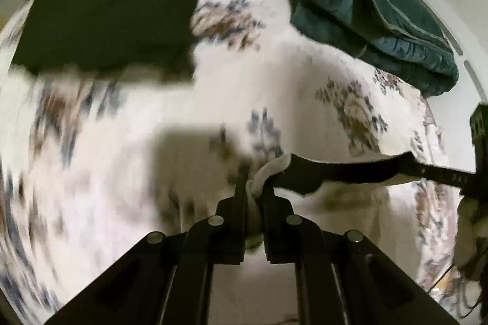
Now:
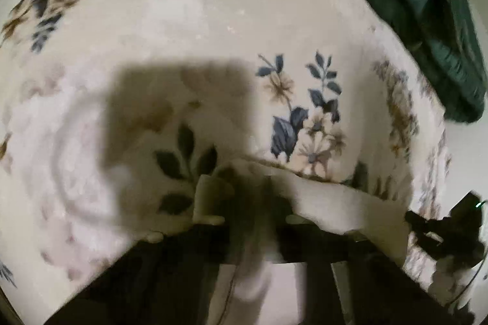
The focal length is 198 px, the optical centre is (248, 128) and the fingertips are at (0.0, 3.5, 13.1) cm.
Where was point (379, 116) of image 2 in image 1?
[331, 135]
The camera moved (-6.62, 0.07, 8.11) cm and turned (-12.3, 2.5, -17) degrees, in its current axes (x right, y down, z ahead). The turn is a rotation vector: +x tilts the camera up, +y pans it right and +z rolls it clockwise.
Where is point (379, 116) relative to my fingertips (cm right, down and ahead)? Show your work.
In image 1: (331, 135)
Lens distortion: too large to triangulate
Depth by eye ~ 24.7 cm
Right of the camera ~ 19.5 cm
Down from the camera ~ -1.9 cm
Offset = (right, down, depth) - fingertips = (19.5, -1.9, 24.7) - (0.0, 3.5, 13.1) = (19.5, -5.4, 11.6) cm
Would closing now pinch that exact spot? no
